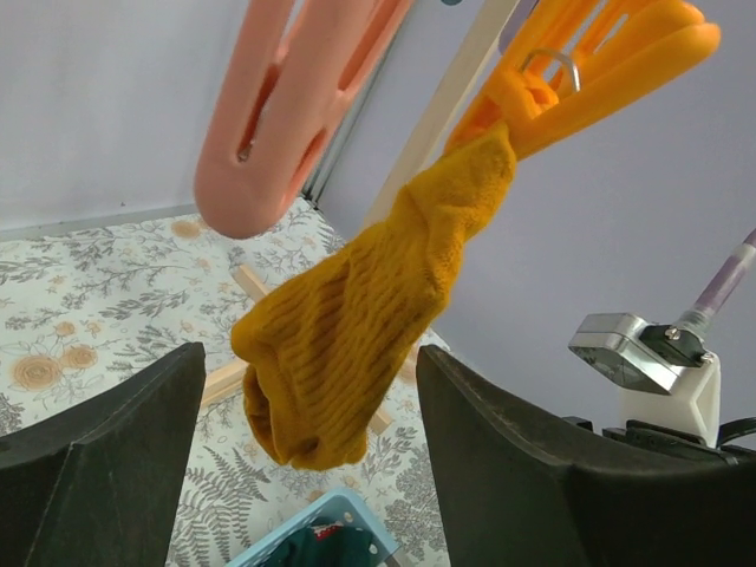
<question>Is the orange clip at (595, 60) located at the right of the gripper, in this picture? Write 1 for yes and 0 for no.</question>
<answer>1</answer>
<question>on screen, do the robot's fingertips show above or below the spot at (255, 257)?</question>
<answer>below</answer>
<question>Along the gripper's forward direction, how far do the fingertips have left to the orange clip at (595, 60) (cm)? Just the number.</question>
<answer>1.9</answer>
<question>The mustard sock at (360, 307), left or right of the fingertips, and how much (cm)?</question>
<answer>right by 1.3</answer>
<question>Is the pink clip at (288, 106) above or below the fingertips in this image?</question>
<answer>above</answer>
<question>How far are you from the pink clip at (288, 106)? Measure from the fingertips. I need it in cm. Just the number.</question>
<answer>9.0</answer>
